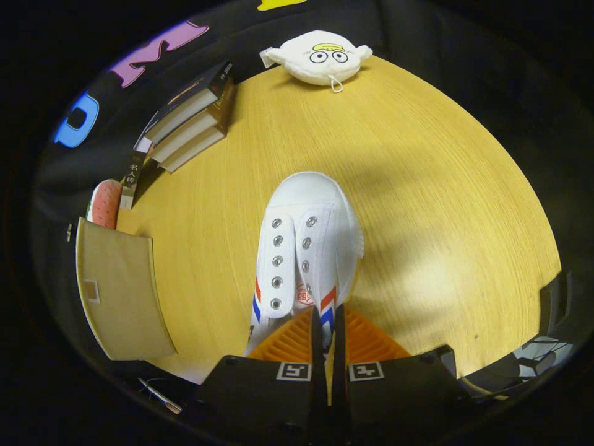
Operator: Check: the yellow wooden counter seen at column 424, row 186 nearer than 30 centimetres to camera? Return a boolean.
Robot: True
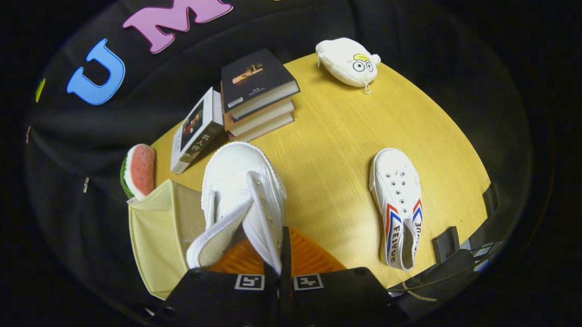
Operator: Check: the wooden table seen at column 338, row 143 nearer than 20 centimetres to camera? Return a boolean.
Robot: False
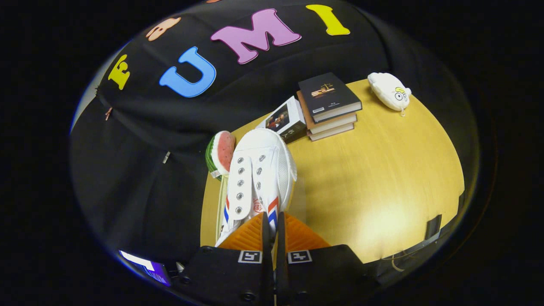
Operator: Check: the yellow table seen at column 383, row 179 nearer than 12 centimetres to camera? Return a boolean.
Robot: False
